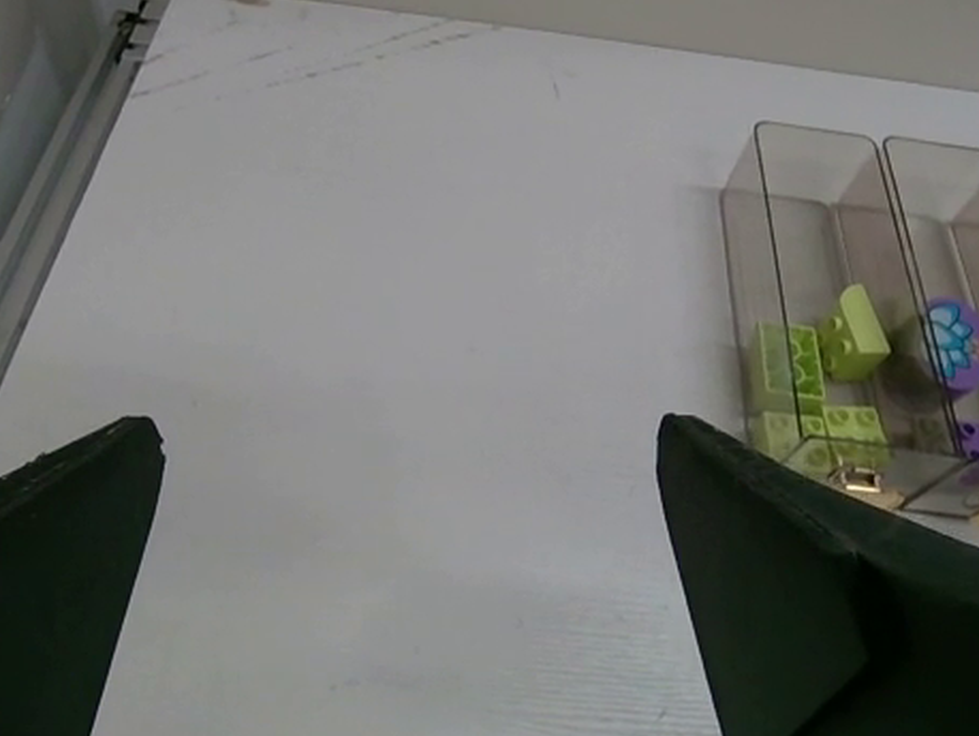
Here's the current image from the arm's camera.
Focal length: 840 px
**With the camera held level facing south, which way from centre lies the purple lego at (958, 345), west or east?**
West

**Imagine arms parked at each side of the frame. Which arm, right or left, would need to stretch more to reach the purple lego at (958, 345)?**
Left

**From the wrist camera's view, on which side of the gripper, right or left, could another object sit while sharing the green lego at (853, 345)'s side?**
Right

